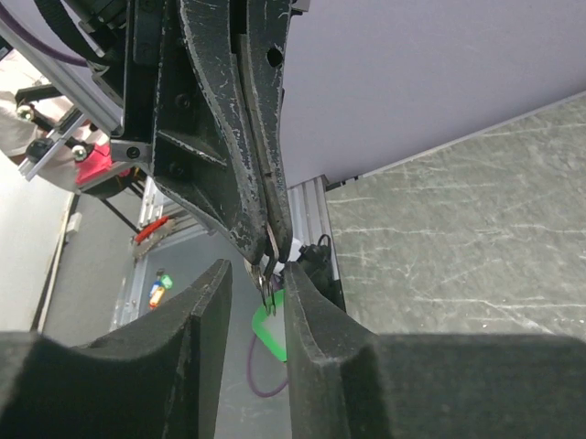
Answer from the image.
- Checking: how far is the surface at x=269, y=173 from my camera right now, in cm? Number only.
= 13.7
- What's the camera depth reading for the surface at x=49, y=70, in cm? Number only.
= 64.0
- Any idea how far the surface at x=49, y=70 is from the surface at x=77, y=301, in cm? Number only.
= 198.7
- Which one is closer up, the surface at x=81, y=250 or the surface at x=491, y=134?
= surface at x=491, y=134
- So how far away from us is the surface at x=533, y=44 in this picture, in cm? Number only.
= 72.7
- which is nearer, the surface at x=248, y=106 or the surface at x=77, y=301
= surface at x=248, y=106
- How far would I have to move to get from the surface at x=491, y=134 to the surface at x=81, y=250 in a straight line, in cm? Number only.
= 257.7
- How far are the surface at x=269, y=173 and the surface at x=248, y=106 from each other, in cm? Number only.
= 2.9
